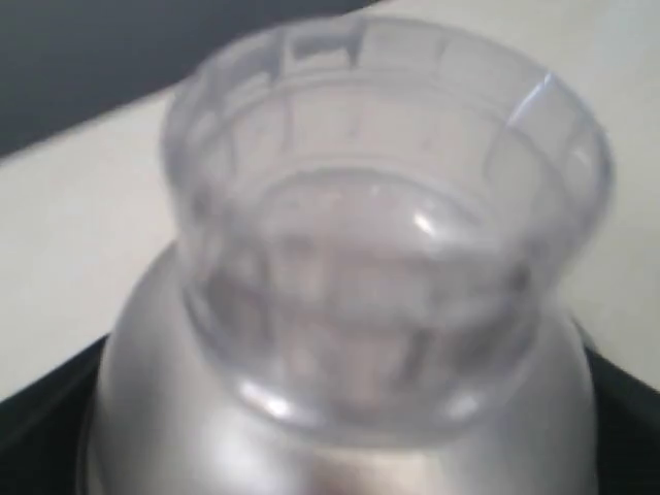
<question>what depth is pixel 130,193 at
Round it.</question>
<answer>About 52 centimetres.</answer>
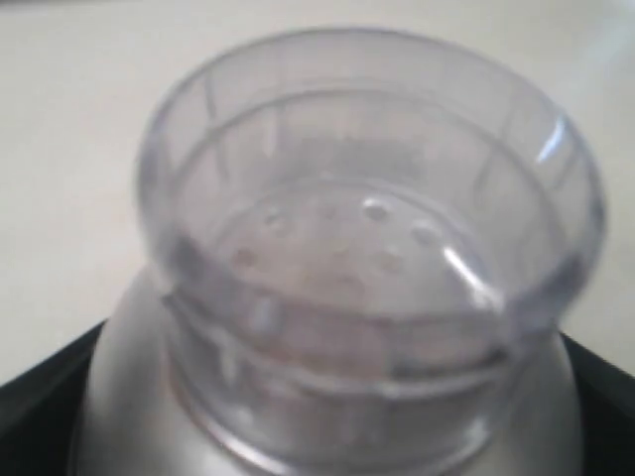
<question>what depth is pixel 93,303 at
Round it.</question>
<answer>About 36 centimetres.</answer>
